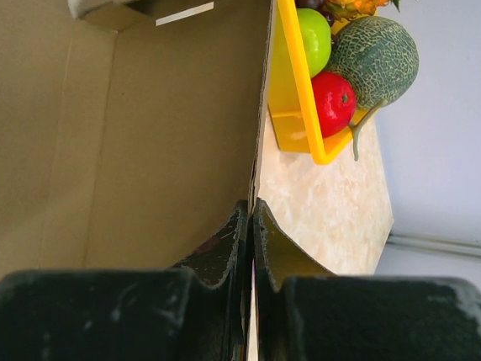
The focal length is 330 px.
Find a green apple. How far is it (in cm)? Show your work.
Location: (314, 28)
Edge pixels: (311, 9), (323, 68)
Size in the image = √((323 - 311)² + (68 - 9)²) = 60 px
Physical size ≈ 6.0 cm
Distance = focal length · physical size / size in the image = 330 · 6.0 / 60 = 33.0 cm
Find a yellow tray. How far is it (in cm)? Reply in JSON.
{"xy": [290, 98], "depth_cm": 34.3}
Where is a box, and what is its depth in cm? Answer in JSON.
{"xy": [128, 119], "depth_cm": 21.6}
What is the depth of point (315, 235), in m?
0.469
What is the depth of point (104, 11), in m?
0.205
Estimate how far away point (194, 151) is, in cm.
18.5
